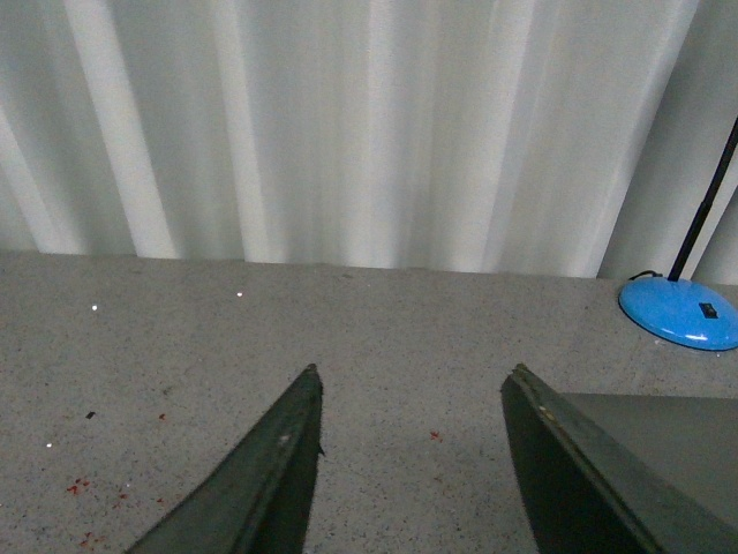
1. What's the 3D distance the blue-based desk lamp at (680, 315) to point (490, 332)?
It comes to 22.8 cm.
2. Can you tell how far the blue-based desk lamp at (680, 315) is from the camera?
The depth is 53.4 cm.
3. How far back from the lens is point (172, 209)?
Around 61.8 cm.
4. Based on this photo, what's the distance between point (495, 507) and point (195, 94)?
54.0 cm
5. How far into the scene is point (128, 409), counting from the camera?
It's roughly 40.7 cm from the lens.
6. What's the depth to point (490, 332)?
Estimated at 52.5 cm.
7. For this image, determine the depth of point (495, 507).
Its depth is about 34.0 cm.
